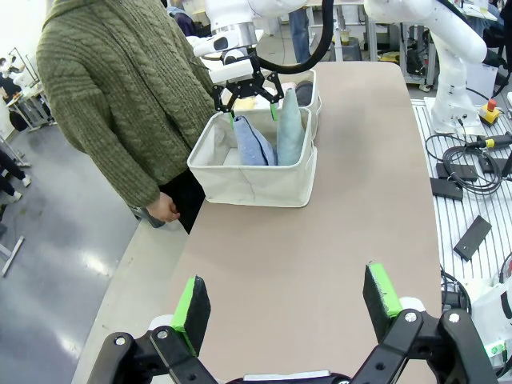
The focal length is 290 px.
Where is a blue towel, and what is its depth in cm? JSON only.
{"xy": [254, 148], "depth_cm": 63.6}
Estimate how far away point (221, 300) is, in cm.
59.3
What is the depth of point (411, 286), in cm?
50.8
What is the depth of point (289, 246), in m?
0.64
